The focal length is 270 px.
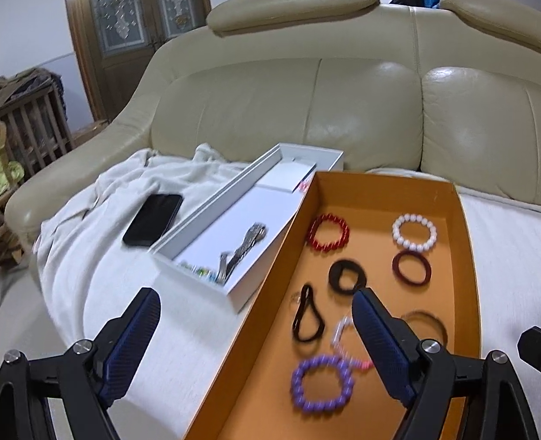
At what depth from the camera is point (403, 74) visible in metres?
0.485

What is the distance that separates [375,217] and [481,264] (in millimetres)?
168

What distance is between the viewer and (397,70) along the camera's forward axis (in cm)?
49.1

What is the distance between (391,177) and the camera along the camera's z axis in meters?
0.337

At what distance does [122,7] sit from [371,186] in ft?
10.974

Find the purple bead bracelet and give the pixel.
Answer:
(321,385)

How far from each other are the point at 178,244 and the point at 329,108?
0.391 m

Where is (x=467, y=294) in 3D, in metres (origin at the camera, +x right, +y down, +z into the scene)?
(0.193, 0.072, 0.207)

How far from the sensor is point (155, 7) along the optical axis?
2.382 metres

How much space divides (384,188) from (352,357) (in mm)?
227

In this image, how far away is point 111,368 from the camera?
2.38 inches

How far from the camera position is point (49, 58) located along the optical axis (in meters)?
1.505

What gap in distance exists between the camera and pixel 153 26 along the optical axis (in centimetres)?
246.6

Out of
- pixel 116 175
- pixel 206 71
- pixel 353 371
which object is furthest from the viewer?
pixel 206 71

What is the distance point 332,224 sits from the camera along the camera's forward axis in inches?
14.52

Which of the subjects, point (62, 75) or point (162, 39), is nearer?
point (62, 75)

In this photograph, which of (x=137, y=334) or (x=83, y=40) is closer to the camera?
(x=137, y=334)

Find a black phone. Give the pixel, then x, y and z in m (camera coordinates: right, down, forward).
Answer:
(153,219), at (-0.199, 0.000, 0.433)

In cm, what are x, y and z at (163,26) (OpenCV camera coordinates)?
(-131.3, -245.5, 259.9)

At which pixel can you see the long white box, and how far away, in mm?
[210, 224], 410 mm
